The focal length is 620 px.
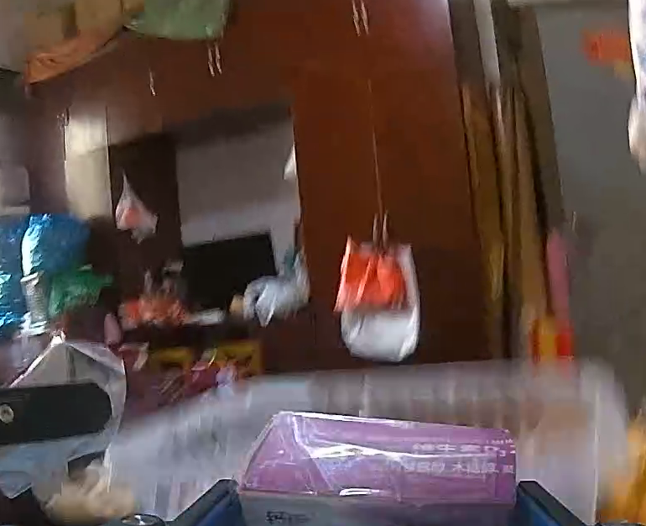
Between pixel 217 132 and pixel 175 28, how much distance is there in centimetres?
61.1

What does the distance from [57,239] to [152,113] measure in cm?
84.2

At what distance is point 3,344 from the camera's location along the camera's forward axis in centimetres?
322.3

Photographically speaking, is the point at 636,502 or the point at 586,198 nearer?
the point at 636,502

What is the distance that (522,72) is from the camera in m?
2.788

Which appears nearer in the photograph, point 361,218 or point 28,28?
point 361,218

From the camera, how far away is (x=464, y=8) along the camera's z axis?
2683 mm

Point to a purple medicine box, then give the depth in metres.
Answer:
(378, 515), 0.113 metres

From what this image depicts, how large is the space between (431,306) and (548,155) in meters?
0.871

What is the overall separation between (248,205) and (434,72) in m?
1.346

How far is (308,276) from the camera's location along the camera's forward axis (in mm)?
2769

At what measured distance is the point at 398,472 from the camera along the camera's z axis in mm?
120

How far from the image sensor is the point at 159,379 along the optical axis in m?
1.697

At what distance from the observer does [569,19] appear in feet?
8.259

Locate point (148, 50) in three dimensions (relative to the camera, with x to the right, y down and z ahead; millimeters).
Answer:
(-947, -1158, 3174)

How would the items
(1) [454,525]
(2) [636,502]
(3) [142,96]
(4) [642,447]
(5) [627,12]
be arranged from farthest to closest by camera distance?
(3) [142,96] → (5) [627,12] → (4) [642,447] → (2) [636,502] → (1) [454,525]

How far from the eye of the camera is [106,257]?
3.376m

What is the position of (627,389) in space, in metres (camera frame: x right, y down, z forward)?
(1.297, 0.515, 2.405)
